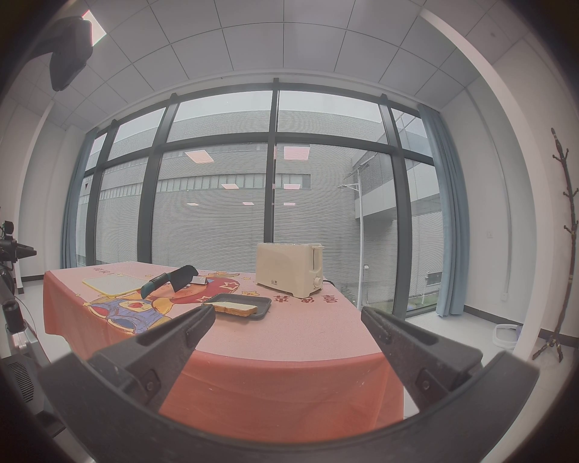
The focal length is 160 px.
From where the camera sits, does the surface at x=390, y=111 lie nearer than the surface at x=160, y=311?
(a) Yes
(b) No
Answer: b
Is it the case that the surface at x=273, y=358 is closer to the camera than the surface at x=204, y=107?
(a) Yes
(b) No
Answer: a
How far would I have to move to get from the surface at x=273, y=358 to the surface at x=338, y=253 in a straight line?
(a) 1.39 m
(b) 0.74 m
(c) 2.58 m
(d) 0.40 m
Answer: a
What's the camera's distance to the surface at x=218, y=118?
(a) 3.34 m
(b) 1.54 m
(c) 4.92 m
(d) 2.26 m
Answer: b
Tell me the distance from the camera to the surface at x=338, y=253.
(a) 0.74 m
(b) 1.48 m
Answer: b
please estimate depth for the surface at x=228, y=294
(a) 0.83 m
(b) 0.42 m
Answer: b
